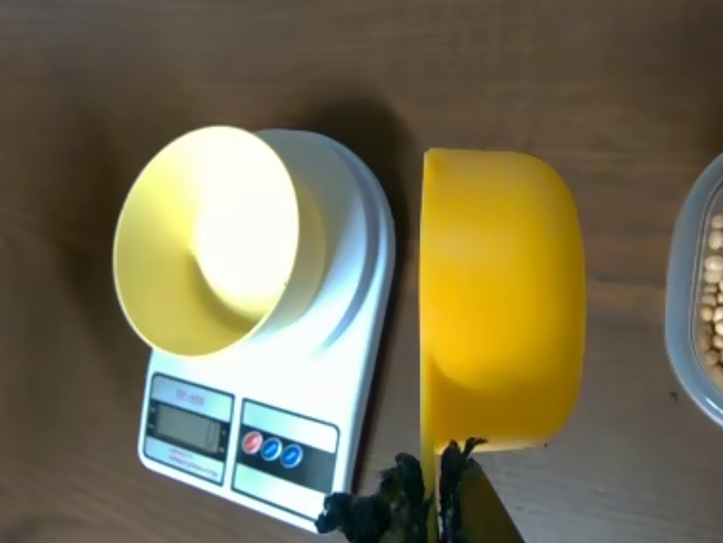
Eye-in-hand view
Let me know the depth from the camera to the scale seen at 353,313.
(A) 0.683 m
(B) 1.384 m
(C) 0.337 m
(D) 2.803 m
C
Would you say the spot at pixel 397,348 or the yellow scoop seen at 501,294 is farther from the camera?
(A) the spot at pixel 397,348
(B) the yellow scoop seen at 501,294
A
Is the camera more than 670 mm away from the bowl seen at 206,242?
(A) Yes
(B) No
B
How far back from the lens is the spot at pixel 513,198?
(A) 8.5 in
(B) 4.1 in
B
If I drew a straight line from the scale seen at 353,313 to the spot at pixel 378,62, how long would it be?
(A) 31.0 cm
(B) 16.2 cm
B
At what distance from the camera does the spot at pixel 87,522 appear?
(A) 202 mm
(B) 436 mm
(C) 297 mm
B
